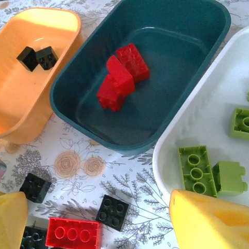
Prompt: My fingers vs the teal tub located at (156, 99): how far apart, left to right?
Response: 9.1 cm to the right.

Prompt: If the gripper moves 30 cm in the direction it points, is it still short of the teal tub located at (156, 99), or not?
Response: No.

Prompt: Tell me which way, left or right, the TCP should go for the white tub located at (172, 155).
Response: Right.

Prompt: How far away along the pointing direction is the white tub located at (172, 155) from the gripper fingertips?
Response: Roughly 14.4 cm.

